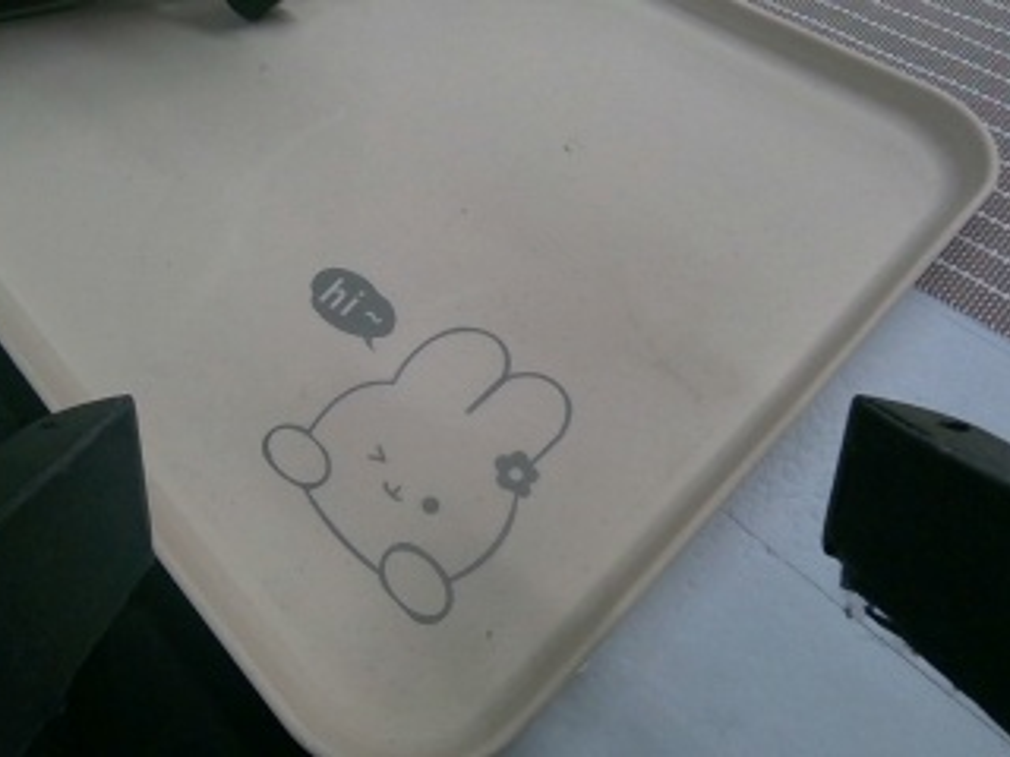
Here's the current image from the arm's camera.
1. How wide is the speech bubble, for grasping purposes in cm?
1.7 centimetres
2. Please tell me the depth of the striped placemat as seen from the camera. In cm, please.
24.4 centimetres
